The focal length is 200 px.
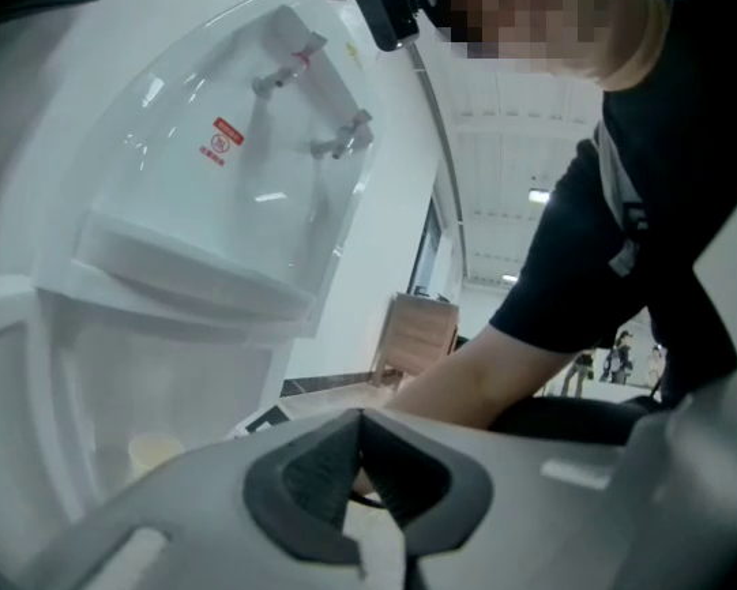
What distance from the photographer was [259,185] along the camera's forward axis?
182 mm

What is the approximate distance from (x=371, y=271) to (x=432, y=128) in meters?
1.924

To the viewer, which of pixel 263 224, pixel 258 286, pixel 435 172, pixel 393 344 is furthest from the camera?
pixel 435 172

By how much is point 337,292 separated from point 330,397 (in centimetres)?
55.8

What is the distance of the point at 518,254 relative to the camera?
168.17 inches

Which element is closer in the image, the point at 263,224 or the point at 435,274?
the point at 263,224

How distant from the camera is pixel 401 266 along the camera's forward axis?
169.0 cm

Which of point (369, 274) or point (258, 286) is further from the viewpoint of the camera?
point (369, 274)

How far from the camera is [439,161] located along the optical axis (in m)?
2.396

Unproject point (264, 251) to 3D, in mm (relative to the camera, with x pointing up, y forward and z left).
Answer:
(48, 203, 110)

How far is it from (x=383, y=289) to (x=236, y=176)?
1.331 m

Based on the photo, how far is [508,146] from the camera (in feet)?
6.572

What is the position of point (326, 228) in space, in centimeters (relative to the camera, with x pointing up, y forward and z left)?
(9.2, 27.2, 5.7)

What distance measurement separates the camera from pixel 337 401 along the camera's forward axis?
3.235ft

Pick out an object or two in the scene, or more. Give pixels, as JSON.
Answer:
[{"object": "cup", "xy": [155, 453]}]

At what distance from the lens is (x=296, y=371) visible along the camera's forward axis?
83.6 centimetres

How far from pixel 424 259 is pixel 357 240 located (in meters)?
2.326

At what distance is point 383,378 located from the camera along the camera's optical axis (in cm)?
153.7
